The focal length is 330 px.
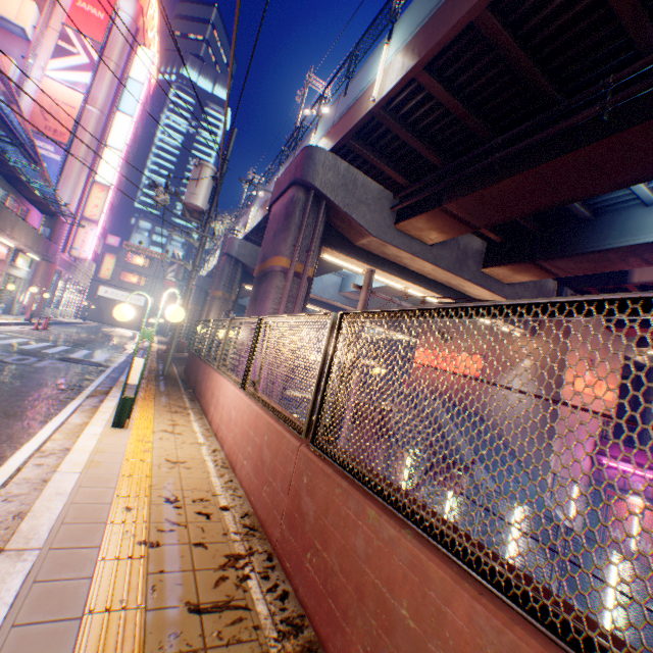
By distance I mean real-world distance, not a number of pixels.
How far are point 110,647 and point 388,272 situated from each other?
14367 mm

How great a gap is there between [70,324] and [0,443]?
31.0m

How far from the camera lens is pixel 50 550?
7.88 ft

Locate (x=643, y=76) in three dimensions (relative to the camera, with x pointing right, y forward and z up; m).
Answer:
(6.47, 6.66, 5.11)

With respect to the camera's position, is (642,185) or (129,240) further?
(129,240)

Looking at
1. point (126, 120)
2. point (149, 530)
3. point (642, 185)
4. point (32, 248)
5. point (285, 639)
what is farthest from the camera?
point (126, 120)

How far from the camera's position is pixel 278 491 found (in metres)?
3.19

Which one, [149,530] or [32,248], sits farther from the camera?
[32,248]

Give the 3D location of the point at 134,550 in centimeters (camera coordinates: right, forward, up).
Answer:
(-153, 260, -178)

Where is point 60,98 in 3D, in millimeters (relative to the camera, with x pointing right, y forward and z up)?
(-20860, 25625, 17897)

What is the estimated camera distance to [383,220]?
1302 cm

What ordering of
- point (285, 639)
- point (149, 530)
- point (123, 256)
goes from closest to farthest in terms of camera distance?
1. point (285, 639)
2. point (149, 530)
3. point (123, 256)

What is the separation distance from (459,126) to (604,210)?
21.6 feet

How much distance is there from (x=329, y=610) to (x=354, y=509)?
2.15 ft

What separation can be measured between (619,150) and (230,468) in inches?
400

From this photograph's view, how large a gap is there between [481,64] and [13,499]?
11370 mm

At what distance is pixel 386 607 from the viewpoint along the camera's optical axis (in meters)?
1.73

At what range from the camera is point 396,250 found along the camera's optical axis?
44.6 ft

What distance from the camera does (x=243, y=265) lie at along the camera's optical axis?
2495 cm

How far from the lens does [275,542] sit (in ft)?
9.73

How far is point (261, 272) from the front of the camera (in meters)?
13.1

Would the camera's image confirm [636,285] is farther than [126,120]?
No

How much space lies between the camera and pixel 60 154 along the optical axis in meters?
25.7
